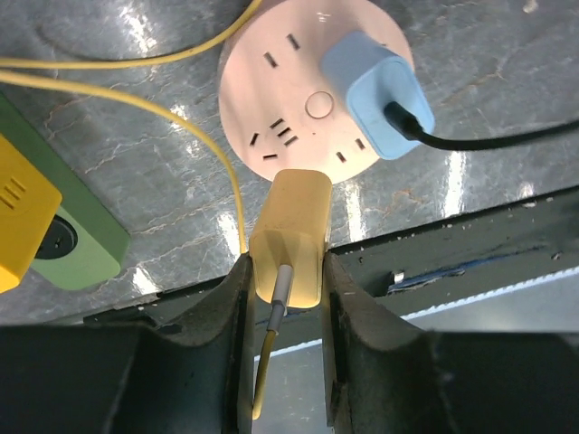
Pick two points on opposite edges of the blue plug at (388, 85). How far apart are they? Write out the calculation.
Physical size ≈ 2.7 cm
Endpoints: (349, 112), (412, 70)
Size in pixels = √((412 − 349)² + (112 − 70)²) = 76 px
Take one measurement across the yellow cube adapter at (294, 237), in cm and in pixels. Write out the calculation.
Physical size ≈ 2.7 cm
Endpoints: (252, 232), (327, 242)
Size in pixels = √((327 − 252)² + (242 − 232)²) = 76 px
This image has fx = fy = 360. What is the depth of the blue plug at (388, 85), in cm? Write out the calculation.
Depth = focal length × physical size ÷ size in pixels = 360 × 2.7 ÷ 76 = 12.8 cm
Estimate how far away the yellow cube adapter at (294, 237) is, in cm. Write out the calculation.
Depth = focal length × physical size ÷ size in pixels = 360 × 2.7 ÷ 76 = 12.8 cm
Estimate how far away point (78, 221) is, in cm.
19.7
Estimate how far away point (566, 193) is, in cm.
29.8
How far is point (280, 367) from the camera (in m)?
0.395
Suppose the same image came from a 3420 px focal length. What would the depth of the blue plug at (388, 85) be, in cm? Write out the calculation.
Depth = focal length × physical size ÷ size in pixels = 3420 × 2.7 ÷ 76 = 121.5 cm
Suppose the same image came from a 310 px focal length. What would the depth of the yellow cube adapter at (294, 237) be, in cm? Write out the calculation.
Depth = focal length × physical size ÷ size in pixels = 310 × 2.7 ÷ 76 = 11.0 cm
